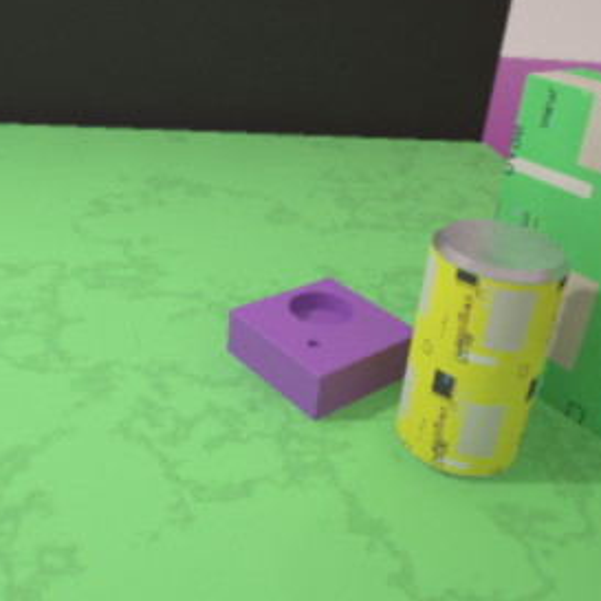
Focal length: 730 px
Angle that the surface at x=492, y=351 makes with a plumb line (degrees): 0°
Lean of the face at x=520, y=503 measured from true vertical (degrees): 90°
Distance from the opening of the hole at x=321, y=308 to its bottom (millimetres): 13 millimeters
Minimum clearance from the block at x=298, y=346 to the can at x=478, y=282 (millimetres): 23 millimeters
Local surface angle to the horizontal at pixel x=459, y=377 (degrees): 90°
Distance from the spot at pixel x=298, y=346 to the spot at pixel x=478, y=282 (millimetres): 128 millimeters
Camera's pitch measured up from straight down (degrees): 60°
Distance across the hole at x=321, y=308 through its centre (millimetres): 42 millimeters
